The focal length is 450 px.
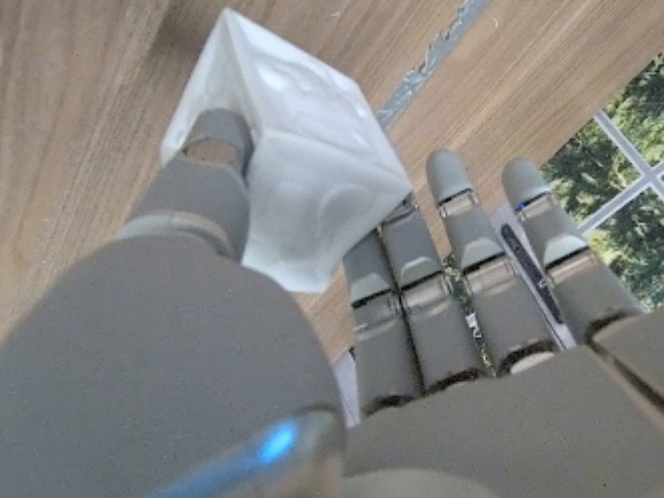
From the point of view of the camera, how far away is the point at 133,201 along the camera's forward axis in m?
0.274

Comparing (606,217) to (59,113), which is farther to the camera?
(606,217)

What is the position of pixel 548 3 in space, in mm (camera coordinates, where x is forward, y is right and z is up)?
(289, 148, 153)

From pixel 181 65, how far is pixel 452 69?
0.566ft

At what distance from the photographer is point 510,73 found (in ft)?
1.081

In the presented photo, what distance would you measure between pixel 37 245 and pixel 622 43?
1.484 feet

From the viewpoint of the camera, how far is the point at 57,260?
28.5cm

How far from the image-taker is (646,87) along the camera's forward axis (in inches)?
16.20

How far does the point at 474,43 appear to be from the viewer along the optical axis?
0.952 ft

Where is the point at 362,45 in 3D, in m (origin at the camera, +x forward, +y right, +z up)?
(0.254, 0.019, 0.104)

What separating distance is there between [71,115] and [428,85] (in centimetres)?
20.4

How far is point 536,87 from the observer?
0.359m

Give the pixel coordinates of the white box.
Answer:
(291, 137)

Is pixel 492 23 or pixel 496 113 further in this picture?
pixel 496 113

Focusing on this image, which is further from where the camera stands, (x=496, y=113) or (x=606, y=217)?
(x=606, y=217)

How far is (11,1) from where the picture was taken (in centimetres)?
18.0

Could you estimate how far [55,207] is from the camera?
25.6 centimetres

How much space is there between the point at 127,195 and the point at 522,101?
0.305 m
